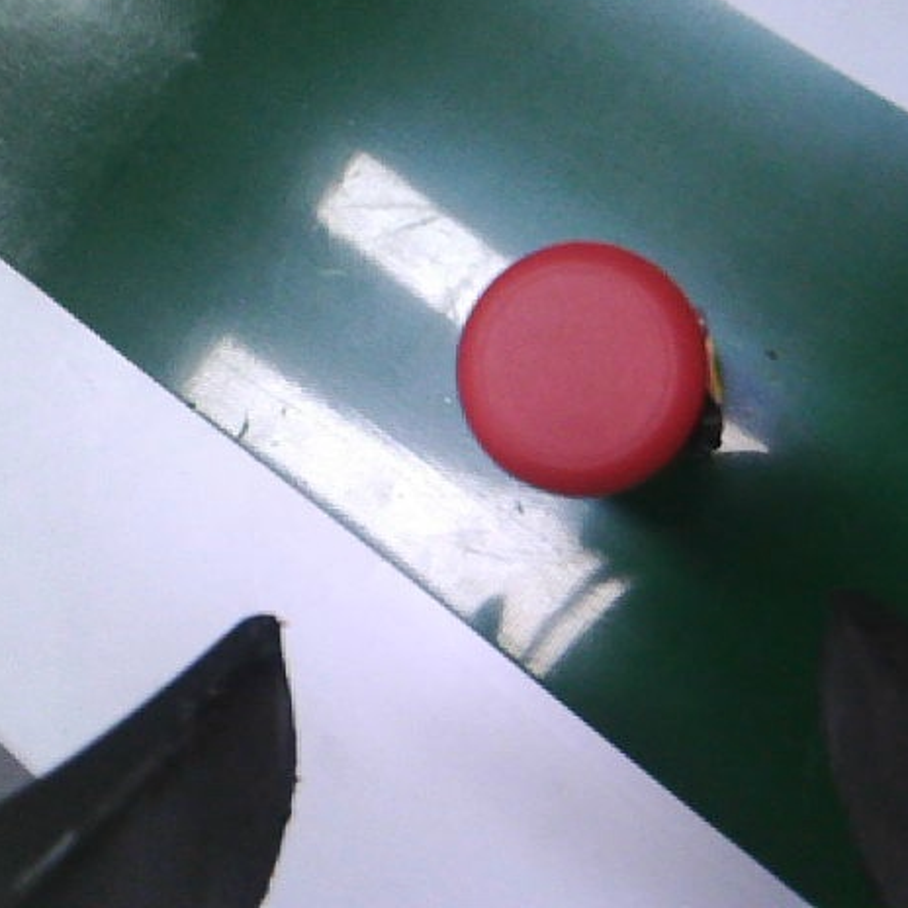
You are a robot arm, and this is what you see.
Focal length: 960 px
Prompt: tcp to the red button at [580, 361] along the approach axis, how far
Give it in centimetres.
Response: Close to 1.4 centimetres.

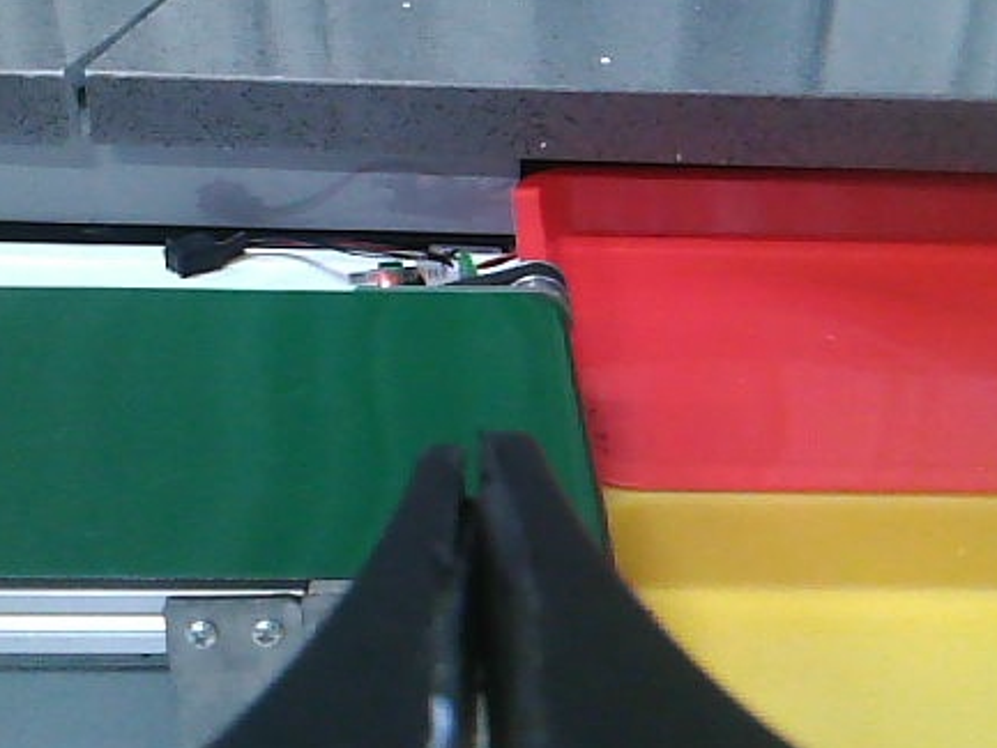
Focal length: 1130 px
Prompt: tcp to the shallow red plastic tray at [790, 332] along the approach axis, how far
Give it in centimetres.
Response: Close to 37.4 centimetres.

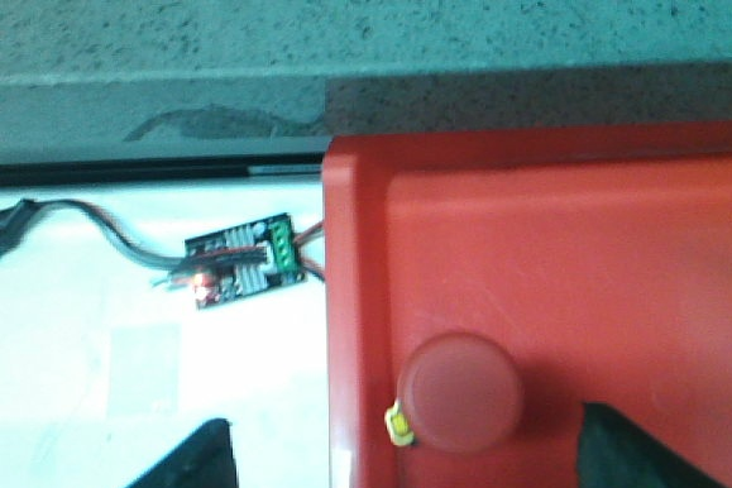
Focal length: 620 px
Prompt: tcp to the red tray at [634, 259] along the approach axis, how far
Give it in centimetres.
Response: Close to 15.9 centimetres.

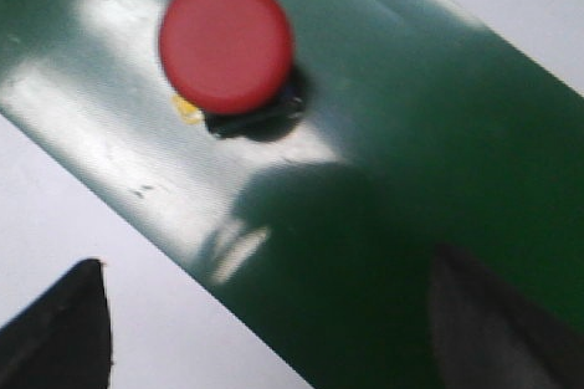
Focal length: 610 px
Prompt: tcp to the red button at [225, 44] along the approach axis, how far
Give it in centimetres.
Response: Close to 7.3 centimetres.

